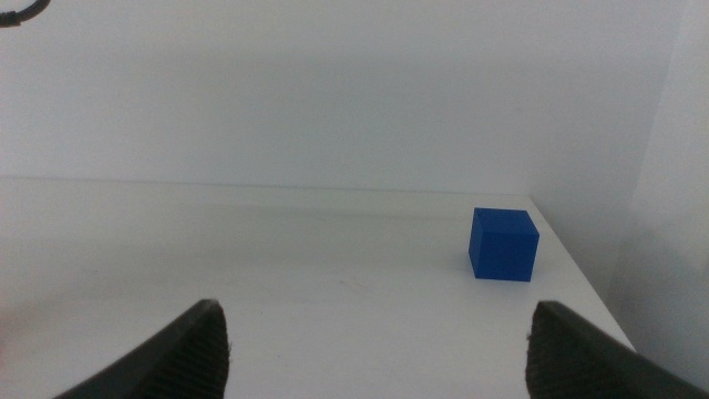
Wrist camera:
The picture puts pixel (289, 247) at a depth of 528 millimetres.
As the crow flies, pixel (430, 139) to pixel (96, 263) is 421 millimetres.
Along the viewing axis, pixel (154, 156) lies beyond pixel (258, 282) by 213 millimetres.
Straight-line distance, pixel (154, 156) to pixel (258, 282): 309 millimetres.
